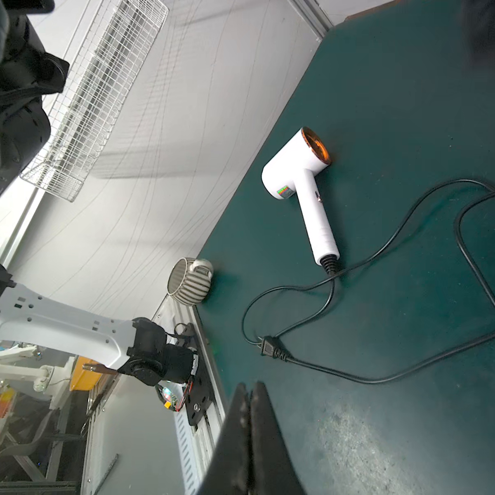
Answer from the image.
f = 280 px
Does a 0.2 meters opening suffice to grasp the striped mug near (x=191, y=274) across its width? yes
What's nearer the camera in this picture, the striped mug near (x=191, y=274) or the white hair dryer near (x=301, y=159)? the white hair dryer
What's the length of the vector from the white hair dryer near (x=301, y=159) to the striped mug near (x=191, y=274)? Estimated: 12.9 inches.
